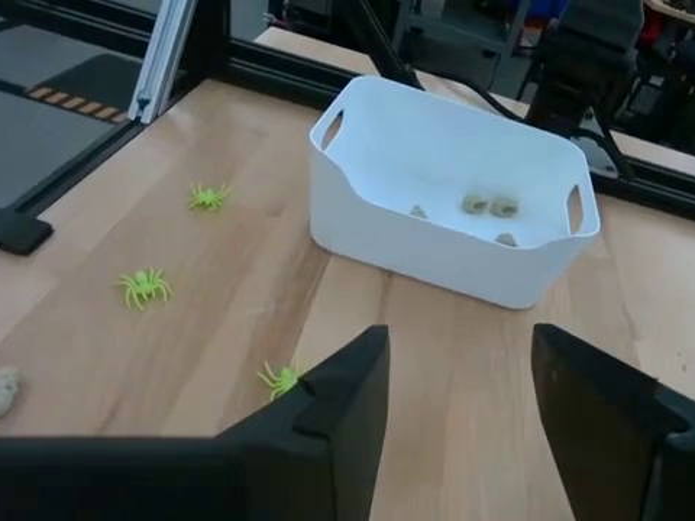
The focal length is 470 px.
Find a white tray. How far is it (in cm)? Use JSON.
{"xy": [419, 151], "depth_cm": 40.9}
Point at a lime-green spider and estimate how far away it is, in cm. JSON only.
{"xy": [145, 287], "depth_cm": 27.8}
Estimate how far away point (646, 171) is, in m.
0.534
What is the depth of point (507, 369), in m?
0.305
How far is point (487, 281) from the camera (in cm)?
32.7
